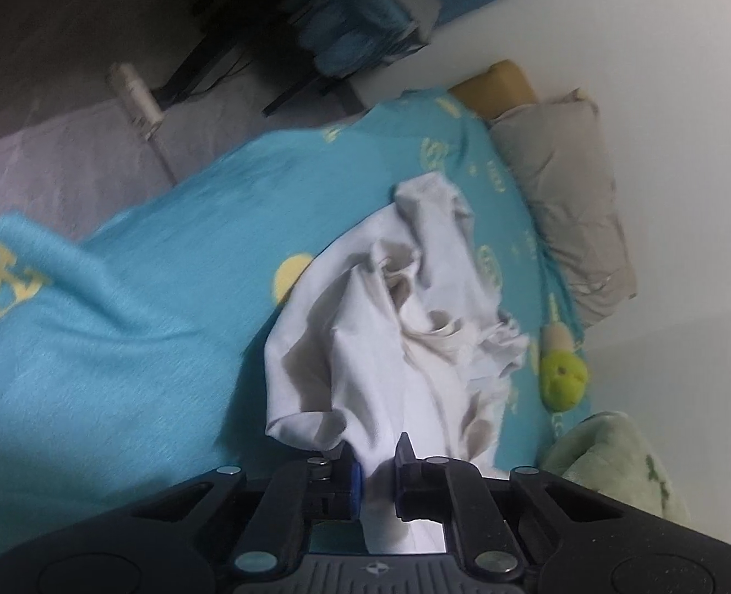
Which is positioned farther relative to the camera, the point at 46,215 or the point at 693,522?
the point at 693,522

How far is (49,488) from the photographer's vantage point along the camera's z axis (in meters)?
0.113

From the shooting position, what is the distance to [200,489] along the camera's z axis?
83 mm

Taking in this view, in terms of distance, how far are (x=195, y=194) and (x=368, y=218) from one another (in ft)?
0.518

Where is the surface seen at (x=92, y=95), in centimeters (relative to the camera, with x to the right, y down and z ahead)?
(-51.0, -39.6, 57.6)

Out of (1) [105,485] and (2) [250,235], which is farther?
(2) [250,235]

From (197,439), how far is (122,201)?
57.9 centimetres

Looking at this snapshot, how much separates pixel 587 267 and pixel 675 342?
1.945 ft

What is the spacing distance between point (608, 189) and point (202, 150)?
3.539 ft

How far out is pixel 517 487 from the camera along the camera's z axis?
3.33 inches

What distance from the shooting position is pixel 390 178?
0.442 m

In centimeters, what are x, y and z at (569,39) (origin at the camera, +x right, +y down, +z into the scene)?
(59.7, -80.3, 94.6)

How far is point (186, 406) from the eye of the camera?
179 millimetres

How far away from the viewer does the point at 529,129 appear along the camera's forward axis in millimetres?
985

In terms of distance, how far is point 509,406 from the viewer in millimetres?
510

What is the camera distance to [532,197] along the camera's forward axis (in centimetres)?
103.7

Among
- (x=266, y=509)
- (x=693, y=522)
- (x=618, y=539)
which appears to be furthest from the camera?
(x=693, y=522)

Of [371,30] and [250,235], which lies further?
[371,30]

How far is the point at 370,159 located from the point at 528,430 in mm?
448

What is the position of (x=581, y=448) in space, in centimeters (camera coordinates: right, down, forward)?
(32.8, 22.3, 52.9)

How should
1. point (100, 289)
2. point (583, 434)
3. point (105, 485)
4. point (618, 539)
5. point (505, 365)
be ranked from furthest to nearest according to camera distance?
point (583, 434) > point (505, 365) > point (100, 289) > point (105, 485) > point (618, 539)

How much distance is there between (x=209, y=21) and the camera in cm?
86.2

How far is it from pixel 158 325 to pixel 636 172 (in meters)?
1.381
